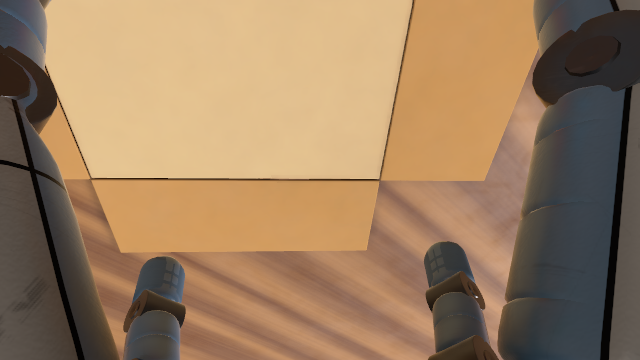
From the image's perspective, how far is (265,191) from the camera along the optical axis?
32.3 centimetres

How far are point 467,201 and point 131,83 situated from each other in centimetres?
27.3

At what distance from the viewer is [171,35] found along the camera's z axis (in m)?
0.241

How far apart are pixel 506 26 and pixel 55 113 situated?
29.1 centimetres

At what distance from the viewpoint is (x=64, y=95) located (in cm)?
26.2

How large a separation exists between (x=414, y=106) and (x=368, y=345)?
0.338 metres

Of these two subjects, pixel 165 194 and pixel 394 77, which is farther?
pixel 165 194

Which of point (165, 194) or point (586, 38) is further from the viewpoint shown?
point (165, 194)

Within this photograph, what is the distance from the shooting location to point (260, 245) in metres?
0.364

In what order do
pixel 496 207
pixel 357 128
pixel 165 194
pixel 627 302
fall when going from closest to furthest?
pixel 627 302, pixel 357 128, pixel 165 194, pixel 496 207

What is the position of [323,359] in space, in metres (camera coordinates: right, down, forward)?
(0.004, 0.228, 0.519)

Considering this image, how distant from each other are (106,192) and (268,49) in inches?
6.81

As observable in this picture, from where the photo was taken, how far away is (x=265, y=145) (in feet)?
0.970

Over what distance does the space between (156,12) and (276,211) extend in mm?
171

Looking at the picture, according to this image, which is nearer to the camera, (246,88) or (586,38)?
(586,38)

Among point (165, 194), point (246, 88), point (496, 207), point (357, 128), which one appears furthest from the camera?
point (496, 207)

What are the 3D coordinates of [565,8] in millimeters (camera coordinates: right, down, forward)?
(42, -29, 70)

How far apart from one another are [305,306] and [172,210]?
18.7cm

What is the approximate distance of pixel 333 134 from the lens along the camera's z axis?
0.292m

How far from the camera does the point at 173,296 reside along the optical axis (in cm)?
15.9

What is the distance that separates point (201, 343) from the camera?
478 millimetres

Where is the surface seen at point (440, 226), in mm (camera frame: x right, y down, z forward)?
(108, 42, 367)

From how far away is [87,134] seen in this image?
0.282 metres
